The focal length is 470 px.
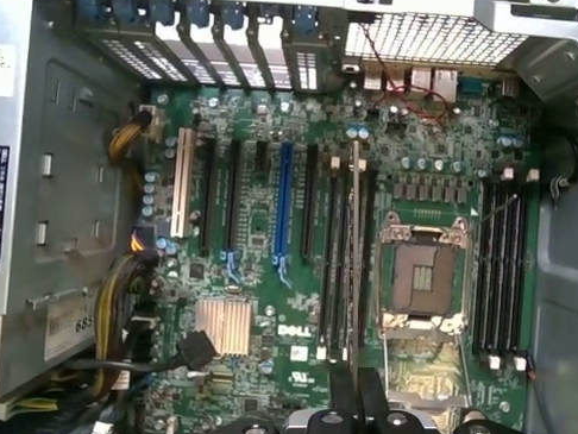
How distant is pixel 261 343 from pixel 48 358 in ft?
0.51

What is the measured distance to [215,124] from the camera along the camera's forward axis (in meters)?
0.39

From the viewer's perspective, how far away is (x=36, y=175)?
25.9 cm

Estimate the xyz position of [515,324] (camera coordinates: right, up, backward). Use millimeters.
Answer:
(184, -87, -370)

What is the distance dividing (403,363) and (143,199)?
25.4 cm

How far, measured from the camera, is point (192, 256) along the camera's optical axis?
0.39 m

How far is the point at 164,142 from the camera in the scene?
387 mm

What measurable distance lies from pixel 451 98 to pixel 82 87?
0.839 ft

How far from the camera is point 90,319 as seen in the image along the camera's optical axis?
34.1cm

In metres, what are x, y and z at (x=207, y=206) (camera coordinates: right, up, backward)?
(-0.065, 0.009, -0.380)

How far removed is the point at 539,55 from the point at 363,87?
135 millimetres

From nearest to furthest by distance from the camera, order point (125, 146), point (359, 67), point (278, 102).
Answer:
point (125, 146) → point (359, 67) → point (278, 102)

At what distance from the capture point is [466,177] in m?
0.37

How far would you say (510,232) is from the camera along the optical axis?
37.0cm

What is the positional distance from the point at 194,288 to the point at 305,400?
12.8 cm

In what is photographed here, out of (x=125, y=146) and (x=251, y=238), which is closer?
(x=125, y=146)

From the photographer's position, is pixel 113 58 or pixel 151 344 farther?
pixel 151 344

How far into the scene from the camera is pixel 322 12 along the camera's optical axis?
26.6 centimetres

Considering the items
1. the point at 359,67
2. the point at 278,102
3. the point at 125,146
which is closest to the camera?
the point at 125,146

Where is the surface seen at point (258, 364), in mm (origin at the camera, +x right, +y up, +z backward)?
(-24, -120, -386)

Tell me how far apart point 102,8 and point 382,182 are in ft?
0.76

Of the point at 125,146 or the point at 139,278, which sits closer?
the point at 125,146

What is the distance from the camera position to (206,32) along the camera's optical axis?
0.28 meters
